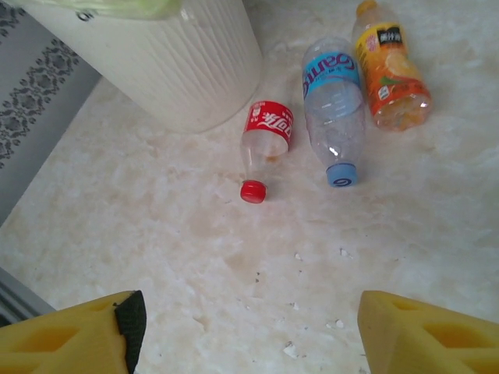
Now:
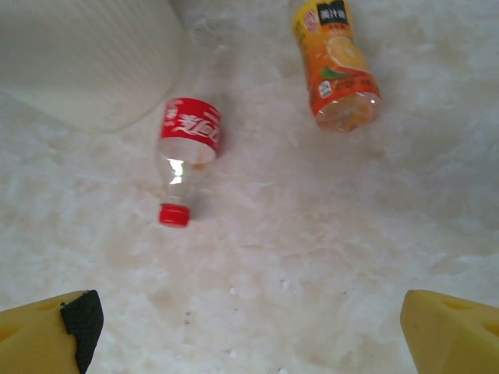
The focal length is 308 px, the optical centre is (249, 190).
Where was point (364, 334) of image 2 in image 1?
[414, 294]
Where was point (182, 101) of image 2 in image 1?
[264, 103]
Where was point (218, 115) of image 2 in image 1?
[292, 116]
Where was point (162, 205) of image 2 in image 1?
[244, 182]
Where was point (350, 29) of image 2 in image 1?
[405, 48]
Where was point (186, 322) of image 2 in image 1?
[256, 281]
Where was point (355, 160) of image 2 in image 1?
[409, 153]
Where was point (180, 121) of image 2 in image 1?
[263, 117]
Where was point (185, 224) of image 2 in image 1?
[261, 200]
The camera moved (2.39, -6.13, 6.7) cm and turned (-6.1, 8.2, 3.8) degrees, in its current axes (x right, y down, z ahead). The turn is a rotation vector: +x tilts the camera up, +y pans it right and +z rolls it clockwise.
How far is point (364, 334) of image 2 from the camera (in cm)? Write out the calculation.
In image 1: (414, 294)
Lens distortion: small
Corrected for the turn = (414, 294) rotated by (6.1, -8.2, -3.8) degrees = (362, 245)
Disparity in y = 245 − 334 = -89 px
Pixels from centre = 245 − 190 = 55 px
Depth = (focal length × move down − pixels from centre × move ahead) / disparity = (308 × (-6.13) − 55 × 6.7) / (-89) = (-1888.04 − 368.5) / (-89) = -2256.54 / (-89) = 25.4 cm
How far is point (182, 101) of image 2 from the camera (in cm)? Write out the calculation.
In image 1: (264, 103)
Lens distortion: small
Corrected for the turn = (264, 103) rotated by (6.1, -8.2, -3.8) degrees = (212, 66)
Disparity in y = 66 − 101 = -35 px
Pixels from centre = 66 − 190 = -124 px
Depth = (focal length × move down − pixels from centre × move ahead) / disparity = (308 × (-6.13) − (-124) × 6.7) / (-35) = (-1888.04 − (-830.8)) / (-35) = -1057.24 / (-35) = 30.2 cm
